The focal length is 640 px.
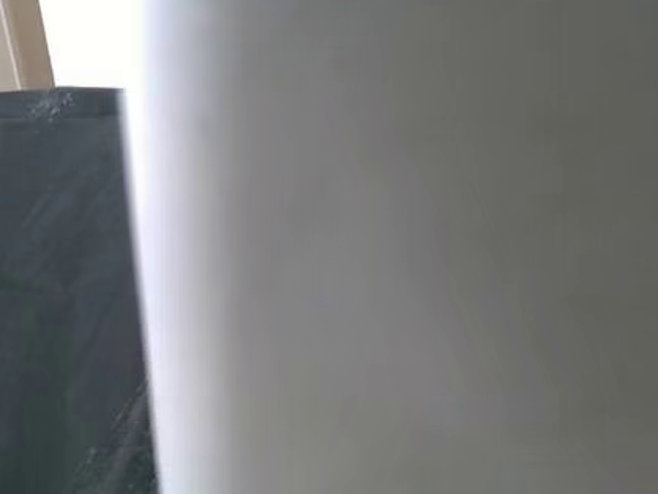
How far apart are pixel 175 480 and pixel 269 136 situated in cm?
4.4

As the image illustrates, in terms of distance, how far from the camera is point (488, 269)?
0.06 m

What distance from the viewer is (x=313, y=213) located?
6.7 cm

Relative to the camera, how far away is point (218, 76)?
0.07 metres

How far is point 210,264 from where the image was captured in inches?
2.82

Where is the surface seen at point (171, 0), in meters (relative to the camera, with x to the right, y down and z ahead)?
(-0.017, -0.026, 0.068)

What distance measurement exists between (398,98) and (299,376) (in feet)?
0.10

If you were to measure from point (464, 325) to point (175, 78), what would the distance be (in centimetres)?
4.1

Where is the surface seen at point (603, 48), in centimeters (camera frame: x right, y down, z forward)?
(2.4, -1.8, 5.7)

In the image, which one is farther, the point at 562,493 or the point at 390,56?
the point at 562,493

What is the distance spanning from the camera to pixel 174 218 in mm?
73

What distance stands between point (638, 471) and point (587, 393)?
0.056 ft

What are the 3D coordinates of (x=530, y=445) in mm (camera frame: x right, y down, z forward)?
(37, 36, 115)

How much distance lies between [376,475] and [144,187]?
0.04 m

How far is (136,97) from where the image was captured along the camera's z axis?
80 millimetres

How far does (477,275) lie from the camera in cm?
6.3

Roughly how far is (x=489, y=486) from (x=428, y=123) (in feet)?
0.14

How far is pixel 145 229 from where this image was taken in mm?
76

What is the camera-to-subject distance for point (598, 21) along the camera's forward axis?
0.186ft
